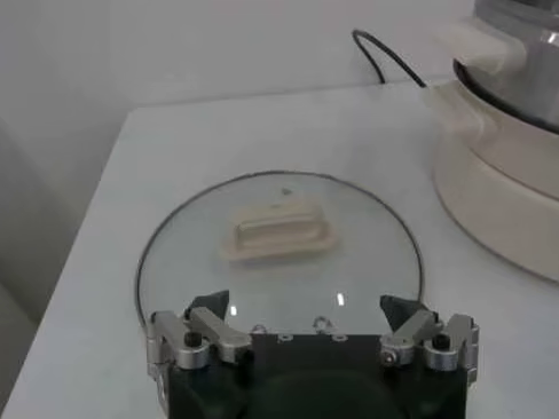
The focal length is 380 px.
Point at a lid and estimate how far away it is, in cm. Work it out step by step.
Location: (285, 238)
Opposite edges: (148, 246), (419, 257)
Size in pixels = √((419 − 148)² + (257 − 246)²) = 271 px
Physical size ≈ 27.5 cm
Depth = focal length × physical size ÷ size in pixels = 380 × 27.5 ÷ 271 = 38.6 cm
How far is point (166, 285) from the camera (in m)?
0.354
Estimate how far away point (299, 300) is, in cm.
34.0
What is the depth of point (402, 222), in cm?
40.2
